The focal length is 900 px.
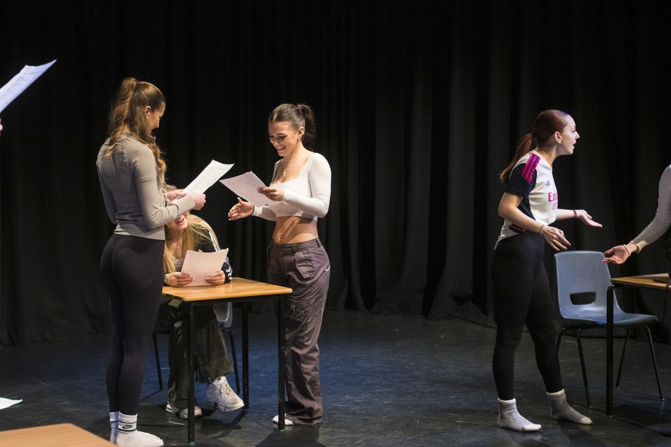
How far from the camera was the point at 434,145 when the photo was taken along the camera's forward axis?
26.4ft

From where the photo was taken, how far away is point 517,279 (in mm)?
4299

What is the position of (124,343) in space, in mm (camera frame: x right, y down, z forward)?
(-931, 528, 3963)

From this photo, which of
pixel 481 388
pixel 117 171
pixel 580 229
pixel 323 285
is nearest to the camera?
pixel 117 171

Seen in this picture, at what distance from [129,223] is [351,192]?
15.3 feet

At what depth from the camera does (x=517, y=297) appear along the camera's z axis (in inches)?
170

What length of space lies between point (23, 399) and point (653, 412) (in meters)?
3.43

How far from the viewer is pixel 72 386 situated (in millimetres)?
5380

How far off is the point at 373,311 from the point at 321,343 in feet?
5.01

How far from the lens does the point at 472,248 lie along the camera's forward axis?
25.6 ft

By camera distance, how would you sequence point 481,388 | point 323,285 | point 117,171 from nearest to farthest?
point 117,171 → point 323,285 → point 481,388

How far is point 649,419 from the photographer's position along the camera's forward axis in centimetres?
467

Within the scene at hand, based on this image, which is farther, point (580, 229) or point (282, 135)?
point (580, 229)

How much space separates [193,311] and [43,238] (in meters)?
2.96

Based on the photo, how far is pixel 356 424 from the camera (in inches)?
180

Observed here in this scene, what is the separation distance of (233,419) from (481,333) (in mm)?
3051

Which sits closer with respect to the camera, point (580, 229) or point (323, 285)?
point (323, 285)

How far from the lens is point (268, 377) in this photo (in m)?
5.64

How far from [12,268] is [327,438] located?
3.50 metres

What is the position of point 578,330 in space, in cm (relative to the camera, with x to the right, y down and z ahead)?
(136, 60, 512)

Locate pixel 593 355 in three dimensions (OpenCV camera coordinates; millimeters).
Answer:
(1792, 920, 6352)

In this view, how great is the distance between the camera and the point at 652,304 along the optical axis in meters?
6.89
